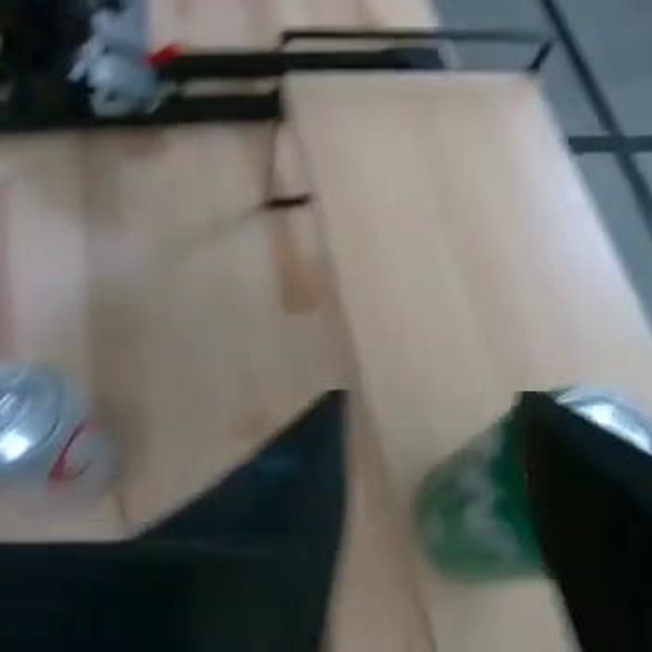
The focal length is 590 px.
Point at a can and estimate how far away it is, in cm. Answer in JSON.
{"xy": [26, 442], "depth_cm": 28.7}
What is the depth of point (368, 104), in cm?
40.2
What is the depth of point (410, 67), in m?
0.606
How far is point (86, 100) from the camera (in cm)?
49.4
